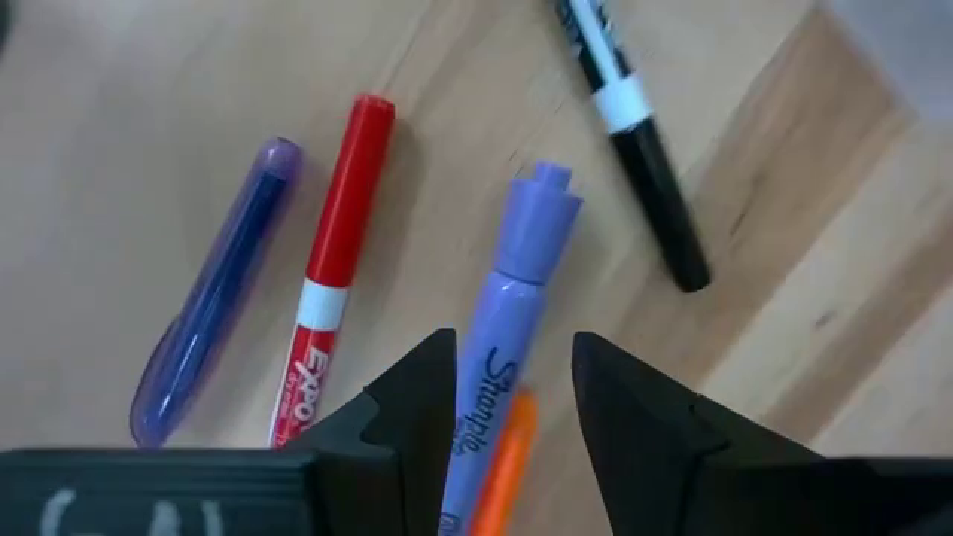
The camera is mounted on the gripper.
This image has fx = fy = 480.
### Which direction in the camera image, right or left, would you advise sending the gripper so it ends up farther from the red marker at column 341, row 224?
right

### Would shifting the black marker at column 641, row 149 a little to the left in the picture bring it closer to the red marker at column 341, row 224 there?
yes

